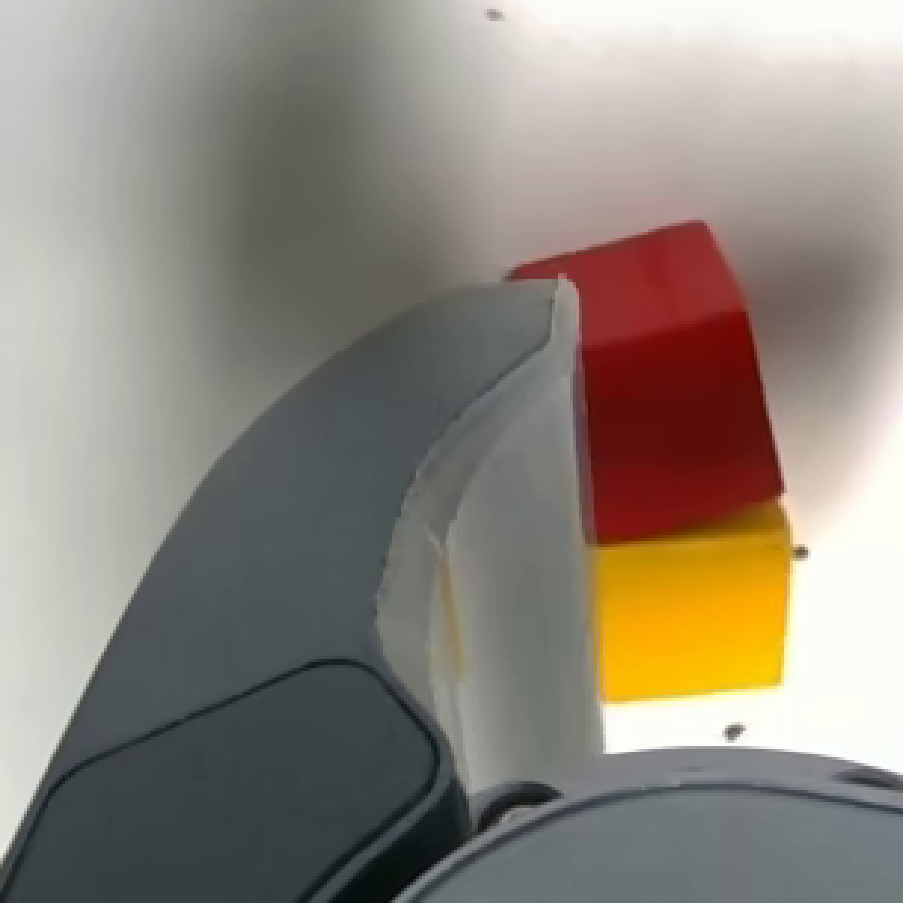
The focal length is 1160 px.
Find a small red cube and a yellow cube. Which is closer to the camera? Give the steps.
Small red cube: pixel (672, 375), depth ~ 19.5 cm
Yellow cube: pixel (693, 604), depth ~ 22.0 cm
Depths: 19.5 < 22.0
Closer: small red cube
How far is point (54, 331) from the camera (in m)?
0.226
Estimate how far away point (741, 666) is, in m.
0.229
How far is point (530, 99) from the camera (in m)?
0.211
